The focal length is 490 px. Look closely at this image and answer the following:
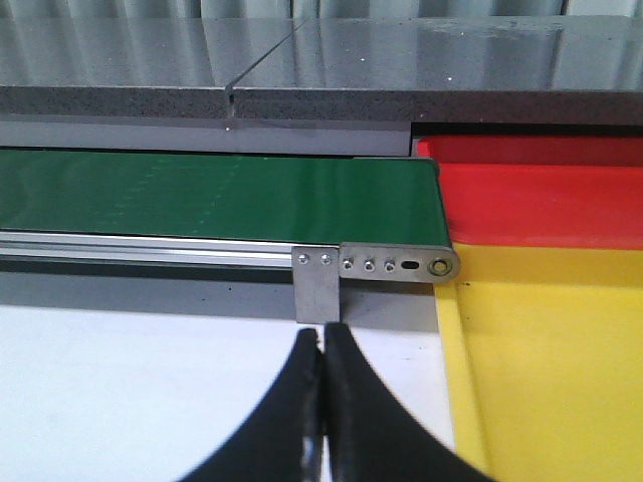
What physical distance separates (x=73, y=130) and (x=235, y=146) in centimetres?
21.9

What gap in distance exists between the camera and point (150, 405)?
0.314m

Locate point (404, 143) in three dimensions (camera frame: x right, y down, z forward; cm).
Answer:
(10.9, -10.9, 62.4)

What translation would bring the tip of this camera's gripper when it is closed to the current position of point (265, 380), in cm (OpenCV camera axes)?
(-3.8, 6.8, 21.2)

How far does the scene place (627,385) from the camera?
31.2 centimetres

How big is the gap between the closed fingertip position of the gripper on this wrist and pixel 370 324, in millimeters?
259

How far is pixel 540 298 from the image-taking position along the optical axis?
387 millimetres

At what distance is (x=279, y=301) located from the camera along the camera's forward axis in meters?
0.398

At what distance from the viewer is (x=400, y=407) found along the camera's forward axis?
0.259 feet

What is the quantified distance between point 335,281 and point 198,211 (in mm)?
122

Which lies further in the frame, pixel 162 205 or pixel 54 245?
pixel 162 205

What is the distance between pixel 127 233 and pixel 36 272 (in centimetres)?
14.8

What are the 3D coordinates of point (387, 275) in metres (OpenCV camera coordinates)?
(0.048, 0.032, 0.340)

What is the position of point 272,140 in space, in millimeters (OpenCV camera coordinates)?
(-59, -116, 643)

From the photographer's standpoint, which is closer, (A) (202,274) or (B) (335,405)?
(B) (335,405)

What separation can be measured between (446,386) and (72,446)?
0.748 feet

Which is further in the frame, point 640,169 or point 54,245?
point 640,169

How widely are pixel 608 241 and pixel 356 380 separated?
38.1 centimetres

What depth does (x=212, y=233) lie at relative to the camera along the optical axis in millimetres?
356

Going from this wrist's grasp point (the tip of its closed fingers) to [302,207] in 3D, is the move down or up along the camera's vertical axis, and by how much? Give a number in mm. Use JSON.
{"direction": "up", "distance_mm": 49}

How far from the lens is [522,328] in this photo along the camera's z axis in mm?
357

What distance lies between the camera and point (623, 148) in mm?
581

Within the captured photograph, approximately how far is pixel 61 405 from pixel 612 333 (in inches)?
14.66

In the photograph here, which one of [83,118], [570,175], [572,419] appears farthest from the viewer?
[83,118]

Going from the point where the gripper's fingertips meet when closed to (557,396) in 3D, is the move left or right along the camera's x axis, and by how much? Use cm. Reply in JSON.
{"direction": "right", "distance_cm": 14.4}

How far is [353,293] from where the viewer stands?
0.402 metres

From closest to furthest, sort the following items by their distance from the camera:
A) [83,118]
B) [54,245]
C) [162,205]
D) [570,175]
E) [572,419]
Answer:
[572,419] < [54,245] < [162,205] < [570,175] < [83,118]
